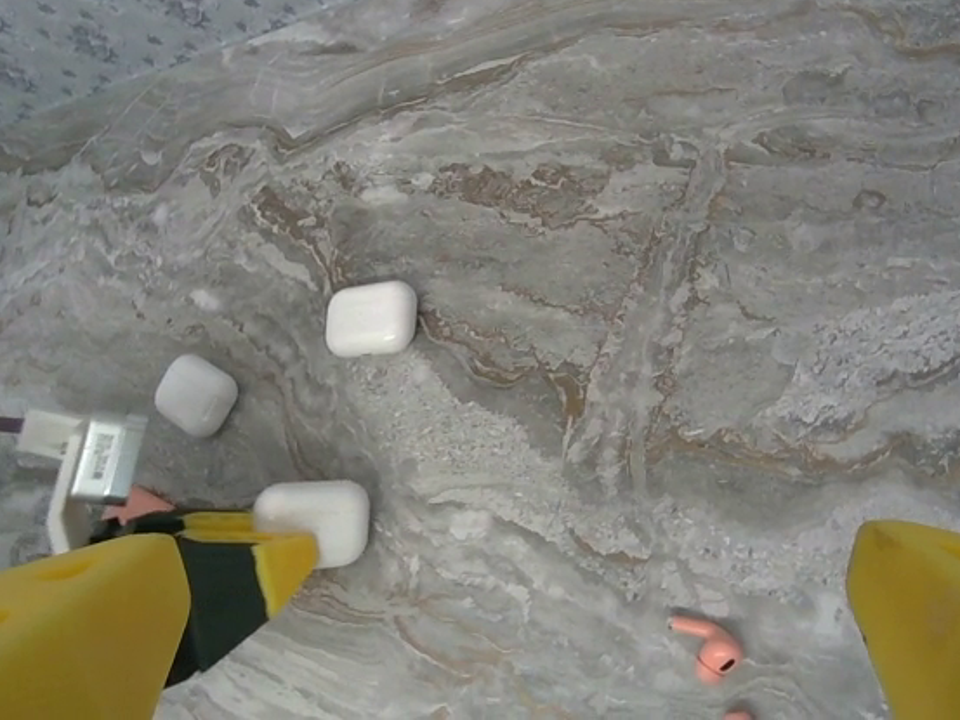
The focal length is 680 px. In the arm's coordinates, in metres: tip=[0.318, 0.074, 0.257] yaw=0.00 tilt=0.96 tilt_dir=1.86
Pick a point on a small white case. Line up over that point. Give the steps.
Small white case: at (374, 316)
Where the gripper would land: (730, 609)
Gap right in the image ≈ -0.176 m
Gap up in the image ≈ 0.164 m
Image right, in the arm's axes = (cos(yaw), sin(yaw)) = (cos(0.00), sin(0.00)) = (1.000, 0.000)
Image up, in the arm's axes = (-sin(yaw), cos(yaw)) = (0.000, 1.000)
Move = gap right · image right + gap up · image up = -0.176 · (1.000, 0.000) + 0.164 · (0.000, 1.000) = (-0.176, 0.164) m
Goal = tip + move = (0.318, 0.074) + (-0.176, 0.164) = (0.142, 0.238) m
Distance to move = √((-0.176)² + 0.164²) = 0.241 m
Lined up to begin with (within 0.02 m)? 0.241 ≥ 0.02, so no
